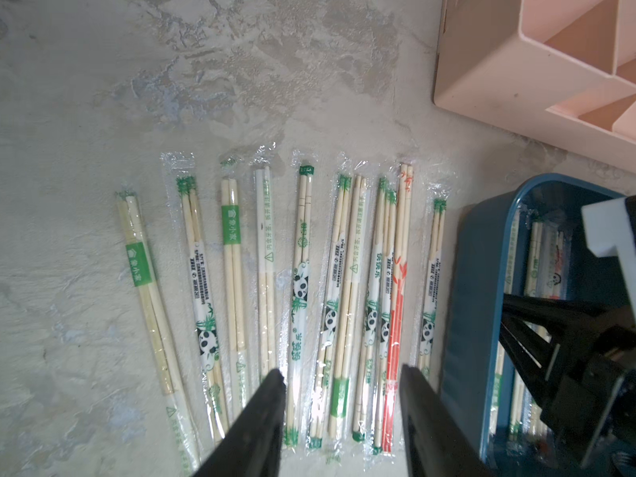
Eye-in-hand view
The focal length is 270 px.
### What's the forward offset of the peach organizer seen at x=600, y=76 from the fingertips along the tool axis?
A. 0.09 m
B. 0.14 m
B

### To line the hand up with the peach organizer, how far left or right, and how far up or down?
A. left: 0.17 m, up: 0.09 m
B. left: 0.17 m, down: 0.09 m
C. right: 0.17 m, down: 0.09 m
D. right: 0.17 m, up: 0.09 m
D

